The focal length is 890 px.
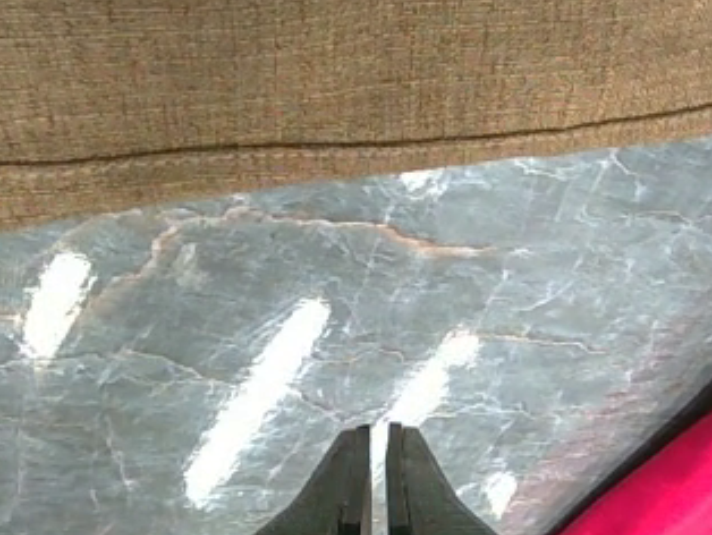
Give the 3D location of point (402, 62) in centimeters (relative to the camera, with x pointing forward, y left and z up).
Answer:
(17.6, -0.9, 4.0)

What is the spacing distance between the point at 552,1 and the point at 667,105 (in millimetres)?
49

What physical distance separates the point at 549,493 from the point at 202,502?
5.51 inches

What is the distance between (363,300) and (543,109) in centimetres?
6.4

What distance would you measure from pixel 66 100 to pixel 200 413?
0.335 ft

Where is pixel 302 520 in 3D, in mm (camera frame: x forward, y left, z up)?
(100, 6, -29)

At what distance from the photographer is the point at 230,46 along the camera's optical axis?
0.16 m

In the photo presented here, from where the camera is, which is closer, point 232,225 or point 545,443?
point 232,225

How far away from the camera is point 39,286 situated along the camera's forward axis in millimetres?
190

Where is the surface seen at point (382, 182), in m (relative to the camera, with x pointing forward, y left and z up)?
(0.199, -0.006, 0.019)

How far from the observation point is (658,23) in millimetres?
189

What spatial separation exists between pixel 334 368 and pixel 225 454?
1.68 inches

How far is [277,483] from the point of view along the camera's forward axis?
27.1 cm

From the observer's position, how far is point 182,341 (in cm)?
21.5

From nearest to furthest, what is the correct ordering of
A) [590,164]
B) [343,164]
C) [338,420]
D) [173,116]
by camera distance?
[173,116] → [343,164] → [590,164] → [338,420]

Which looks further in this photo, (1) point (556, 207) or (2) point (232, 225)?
(1) point (556, 207)

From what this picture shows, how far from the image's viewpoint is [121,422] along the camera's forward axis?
229 mm

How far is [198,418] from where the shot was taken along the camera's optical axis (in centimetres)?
23.7

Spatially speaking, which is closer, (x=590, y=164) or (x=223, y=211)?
(x=223, y=211)

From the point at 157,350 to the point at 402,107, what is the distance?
83 mm

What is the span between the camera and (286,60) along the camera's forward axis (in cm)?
16.8

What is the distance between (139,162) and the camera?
0.17m

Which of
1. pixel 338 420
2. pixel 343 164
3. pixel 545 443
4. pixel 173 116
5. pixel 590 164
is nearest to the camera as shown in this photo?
pixel 173 116
